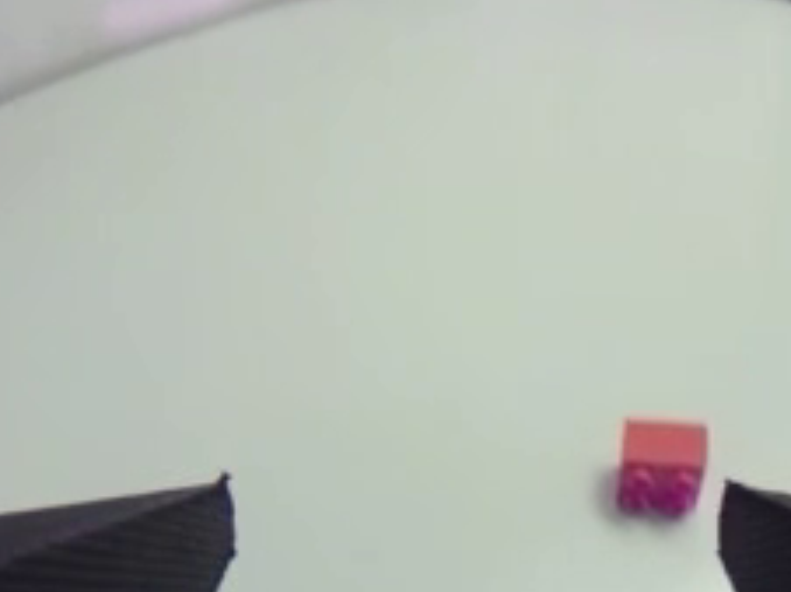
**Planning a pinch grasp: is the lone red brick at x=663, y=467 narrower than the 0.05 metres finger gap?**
yes

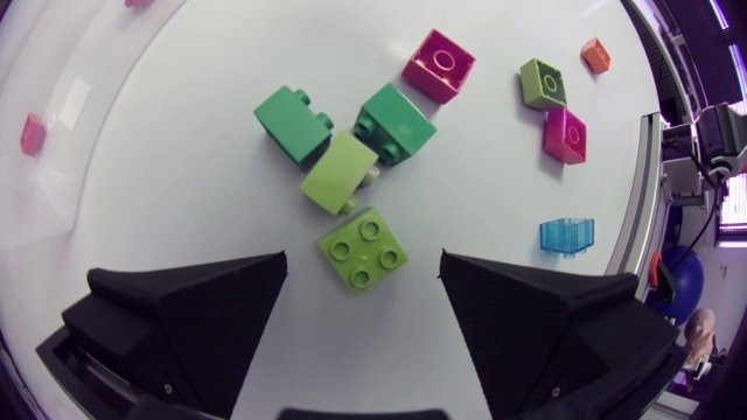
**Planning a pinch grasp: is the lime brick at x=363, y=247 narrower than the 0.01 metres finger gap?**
no

